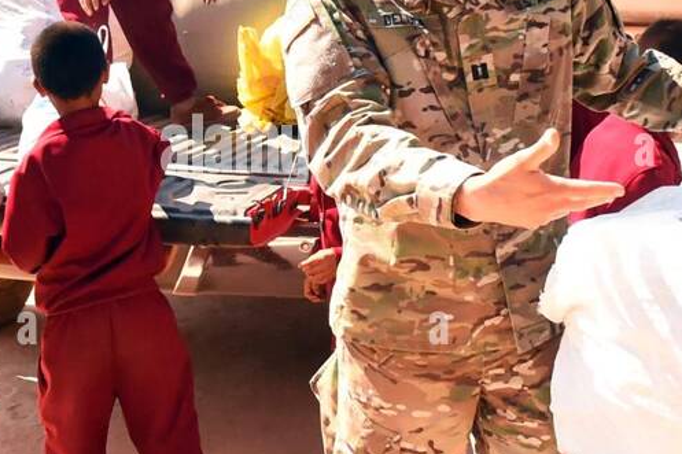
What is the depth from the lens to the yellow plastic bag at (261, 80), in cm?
430.5
